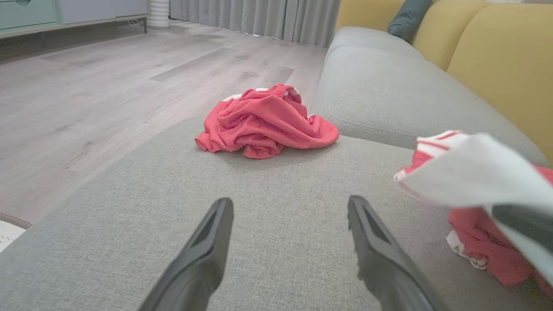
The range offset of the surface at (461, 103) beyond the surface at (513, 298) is 574 millimeters.
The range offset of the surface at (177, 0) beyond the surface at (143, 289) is 3568 millimeters.
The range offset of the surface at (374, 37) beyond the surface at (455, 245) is 1683 millimeters.
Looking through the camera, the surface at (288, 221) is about 274 millimeters away.
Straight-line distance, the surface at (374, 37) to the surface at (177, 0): 2850 millimeters.
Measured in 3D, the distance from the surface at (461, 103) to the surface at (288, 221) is 750 millimeters.
